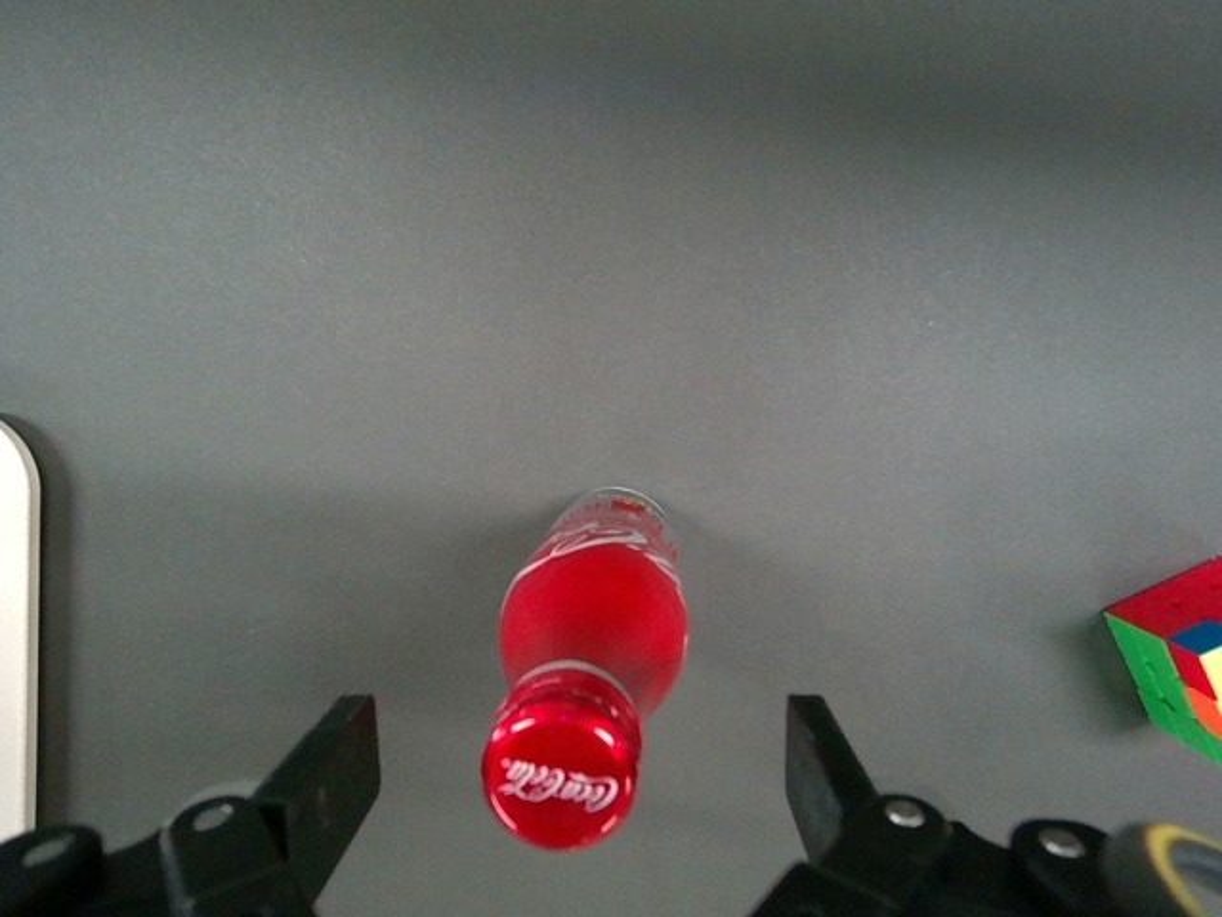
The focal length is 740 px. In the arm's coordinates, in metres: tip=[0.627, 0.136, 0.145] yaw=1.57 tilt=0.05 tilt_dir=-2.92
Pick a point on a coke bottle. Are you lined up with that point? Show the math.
Coke bottle: pixel (583, 658)
Spot straight below the gripper: (573, 712)
Error right in the picture ≈ 0.003 m
Error up in the picture ≈ 0.011 m
Picture right, in the arm's axes = (cos(yaw), sin(yaw)) = (cos(1.57), sin(1.57)) = (0.001, 1.000)
Picture up, in the arm's axes = (-sin(yaw), cos(yaw)) = (-1.000, 0.001)
Move = error right · picture right + error up · picture up = 0.003 · (0.001, 1.000) + 0.011 · (-1.000, 0.001) = (-0.011, 0.003) m
Target = tip + move = (0.627, 0.136) + (-0.011, 0.003) = (0.616, 0.139) m
Length of the move = √((-0.011)² + 0.003²) = 0.011 m
Lined up (within 0.02 m)? 0.011 < 0.02, so yes
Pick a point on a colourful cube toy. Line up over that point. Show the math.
Colourful cube toy: pixel (1177, 650)
Spot straight below the gripper: (573, 712)
Error right in the picture ≈ 0.215 m
Error up in the picture ≈ -0.030 m (as if seen from straight overhead; perspective puts the point's pixel above the landing spot)
Picture right, in the arm's axes = (cos(yaw), sin(yaw)) = (cos(1.57), sin(1.57)) = (0.001, 1.000)
Picture up, in the arm's axes = (-sin(yaw), cos(yaw)) = (-1.000, 0.001)
Move = error right · picture right + error up · picture up = 0.215 · (0.001, 1.000) + (-0.030) · (-1.000, 0.001) = (0.030, 0.215) m
Target = tip + move = (0.627, 0.136) + (0.030, 0.215) = (0.657, 0.351) m
Length of the move = √(0.030² + 0.215²) = 0.217 m
Lined up to begin with (within 0.02 m)? 0.217 ≥ 0.02, so no
